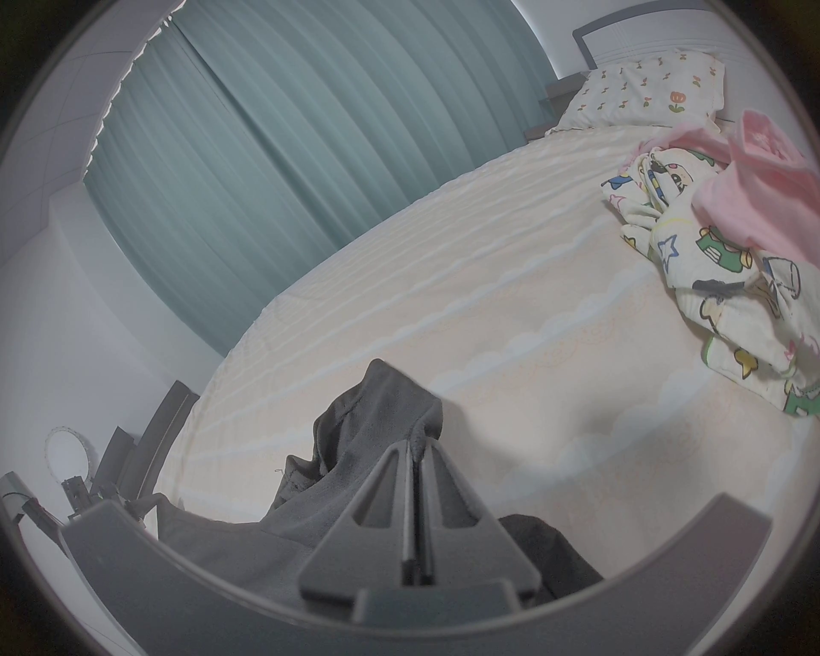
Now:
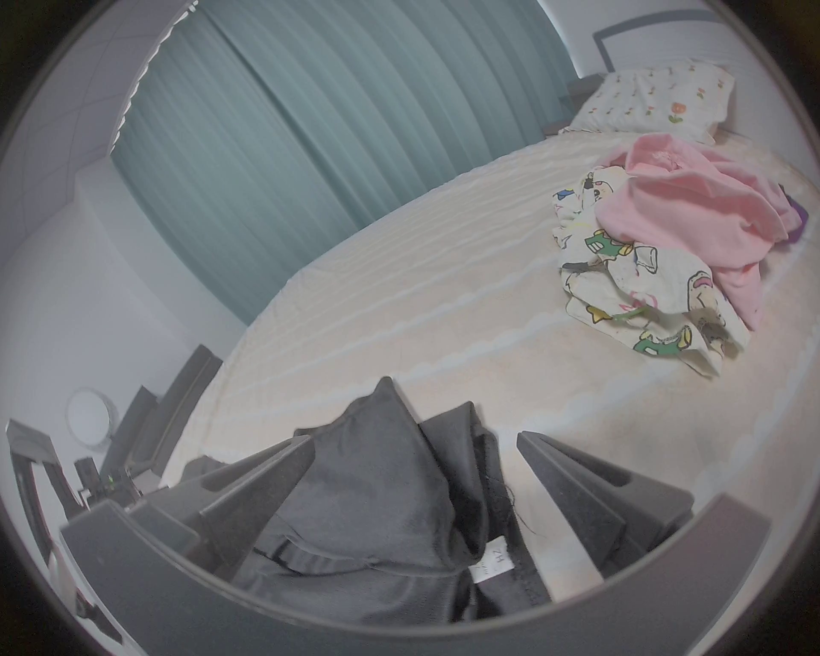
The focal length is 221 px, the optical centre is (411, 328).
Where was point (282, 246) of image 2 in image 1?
[255, 272]
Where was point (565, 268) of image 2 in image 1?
[695, 289]
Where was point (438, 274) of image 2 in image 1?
[459, 300]
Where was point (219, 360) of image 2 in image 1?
[196, 396]
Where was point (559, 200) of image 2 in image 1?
[614, 190]
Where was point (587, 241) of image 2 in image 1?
[699, 245]
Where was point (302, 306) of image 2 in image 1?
[271, 343]
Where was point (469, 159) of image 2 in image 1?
[452, 168]
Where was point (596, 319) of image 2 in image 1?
[745, 372]
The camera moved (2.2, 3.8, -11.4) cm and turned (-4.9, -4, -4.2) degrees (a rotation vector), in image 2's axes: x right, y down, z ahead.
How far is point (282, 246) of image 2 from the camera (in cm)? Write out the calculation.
In image 1: (255, 272)
Lens distortion: too large to triangulate
Depth by eye ≈ 144.4 cm
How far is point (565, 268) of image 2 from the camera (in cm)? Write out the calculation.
In image 1: (695, 289)
Lens distortion: too large to triangulate
Depth by eye ≈ 16.5 cm
